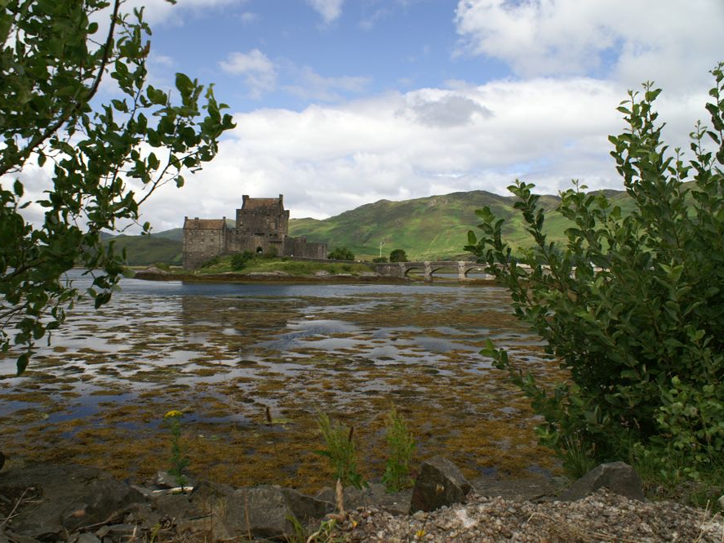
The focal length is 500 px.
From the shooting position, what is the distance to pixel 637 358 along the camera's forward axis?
5.90 metres

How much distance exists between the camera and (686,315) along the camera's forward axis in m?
5.69

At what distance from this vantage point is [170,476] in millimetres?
7281

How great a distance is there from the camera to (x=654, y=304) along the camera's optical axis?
5.31 m

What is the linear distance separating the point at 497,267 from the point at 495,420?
722 cm

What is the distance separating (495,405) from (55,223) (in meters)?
11.9

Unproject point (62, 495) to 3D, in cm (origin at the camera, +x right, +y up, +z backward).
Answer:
(-368, -275, -607)

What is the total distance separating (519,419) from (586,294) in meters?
7.41

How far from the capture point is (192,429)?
1111cm

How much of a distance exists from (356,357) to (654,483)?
1587 centimetres

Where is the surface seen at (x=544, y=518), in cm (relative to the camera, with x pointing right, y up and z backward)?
(153, -207, -425)

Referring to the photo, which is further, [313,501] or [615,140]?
[615,140]

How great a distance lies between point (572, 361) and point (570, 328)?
64 centimetres

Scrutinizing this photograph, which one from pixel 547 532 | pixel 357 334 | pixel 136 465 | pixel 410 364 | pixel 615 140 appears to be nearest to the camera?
pixel 547 532

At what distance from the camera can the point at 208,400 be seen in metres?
13.6

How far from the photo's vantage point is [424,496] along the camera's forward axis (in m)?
5.14

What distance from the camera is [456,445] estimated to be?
10601 millimetres

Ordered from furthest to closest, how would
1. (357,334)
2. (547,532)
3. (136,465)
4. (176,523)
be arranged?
(357,334), (136,465), (176,523), (547,532)

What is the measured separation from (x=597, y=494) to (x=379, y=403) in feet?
30.5

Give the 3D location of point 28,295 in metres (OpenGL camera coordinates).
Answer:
(-2.93, -0.22, -4.34)

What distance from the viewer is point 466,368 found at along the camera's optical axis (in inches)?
740
